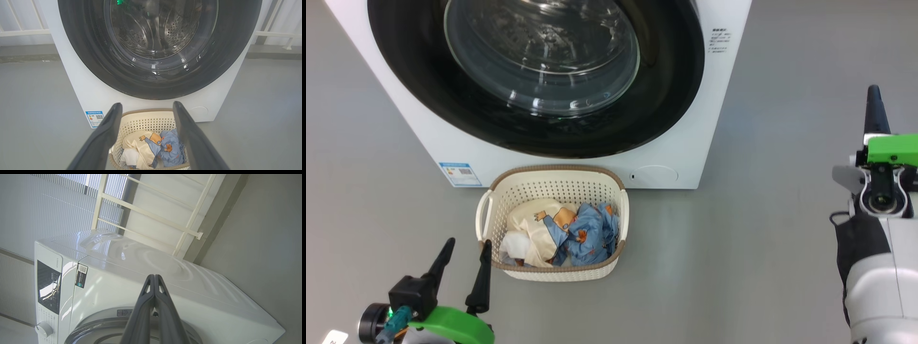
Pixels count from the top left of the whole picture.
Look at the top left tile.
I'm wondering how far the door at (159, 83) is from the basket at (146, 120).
Approx. 21.0 centimetres.
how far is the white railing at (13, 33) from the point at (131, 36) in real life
Approx. 123.0 centimetres.
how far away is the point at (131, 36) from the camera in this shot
Approx. 41.0 centimetres.
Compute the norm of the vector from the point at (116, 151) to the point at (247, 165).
Approx. 49.5 centimetres.
